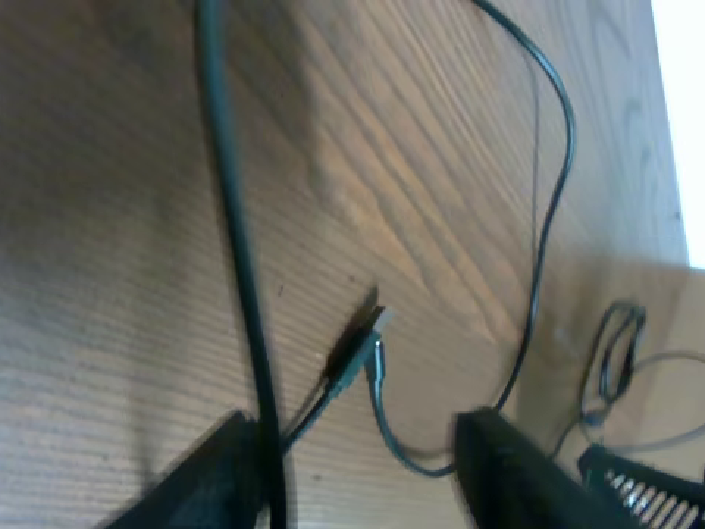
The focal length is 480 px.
Roughly how far is the surface at [49, 315] from the surface at [157, 221] in the actual scene?
3.9 cm

Roughly how far is the surface at [544, 247] from the surface at [560, 312] in the actual scene?
8.6 cm

Roughly how far is the surface at [414, 404] from the surface at [44, 431] in the actual scene?
18.6 cm

